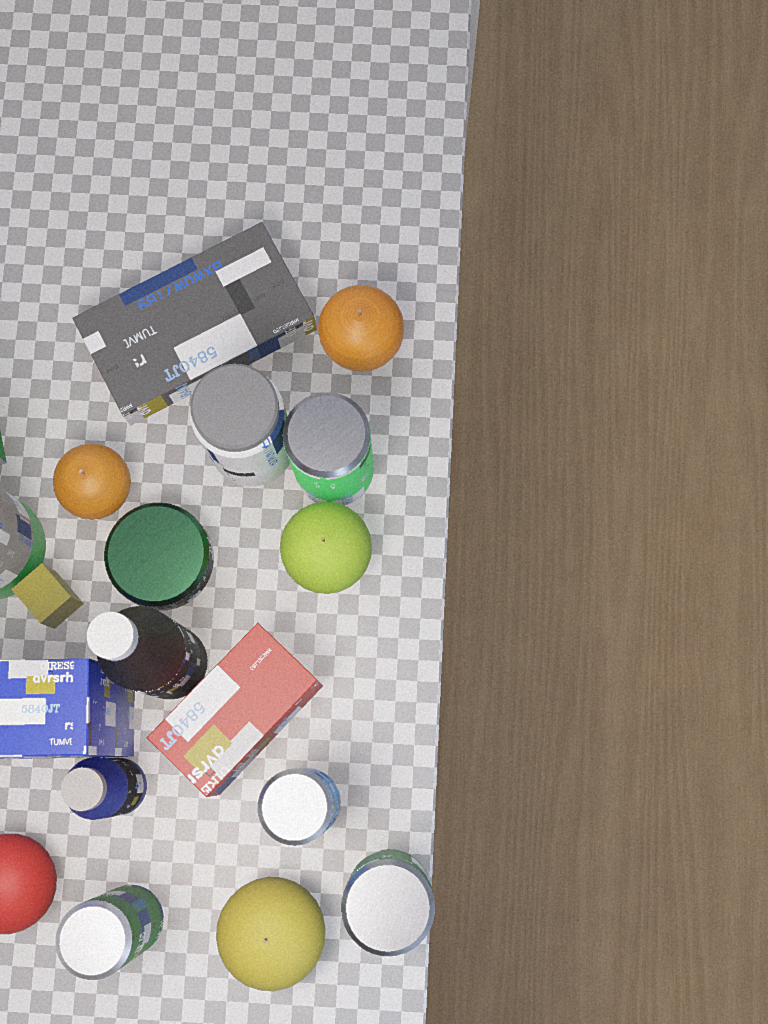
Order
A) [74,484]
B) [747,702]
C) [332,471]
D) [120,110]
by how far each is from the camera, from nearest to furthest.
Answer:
[332,471] < [74,484] < [120,110] < [747,702]

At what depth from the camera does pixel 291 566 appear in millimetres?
1045

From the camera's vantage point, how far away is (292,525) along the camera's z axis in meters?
1.05

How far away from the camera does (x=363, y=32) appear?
46.78 inches

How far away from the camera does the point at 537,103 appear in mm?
1867

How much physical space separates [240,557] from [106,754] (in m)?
0.21

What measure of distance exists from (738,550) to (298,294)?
0.87 metres

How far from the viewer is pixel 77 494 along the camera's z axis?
1.06 meters

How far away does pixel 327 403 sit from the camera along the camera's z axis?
3.274ft

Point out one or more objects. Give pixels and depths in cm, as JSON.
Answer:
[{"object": "box", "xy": [63, 711], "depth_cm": 91.6}, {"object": "can", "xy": [159, 556], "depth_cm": 106.6}]

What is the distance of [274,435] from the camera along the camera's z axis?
1.00 meters

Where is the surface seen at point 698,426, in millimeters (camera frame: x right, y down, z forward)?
(420, -114, 1776)

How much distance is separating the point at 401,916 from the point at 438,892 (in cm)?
76.8

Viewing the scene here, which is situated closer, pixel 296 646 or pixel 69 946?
pixel 69 946

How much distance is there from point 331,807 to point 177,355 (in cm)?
39.6

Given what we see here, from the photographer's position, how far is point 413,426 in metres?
1.12

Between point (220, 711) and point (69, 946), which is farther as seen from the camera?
point (220, 711)

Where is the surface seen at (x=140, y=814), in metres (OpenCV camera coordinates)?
(-0.194, 0.242, 1.063)
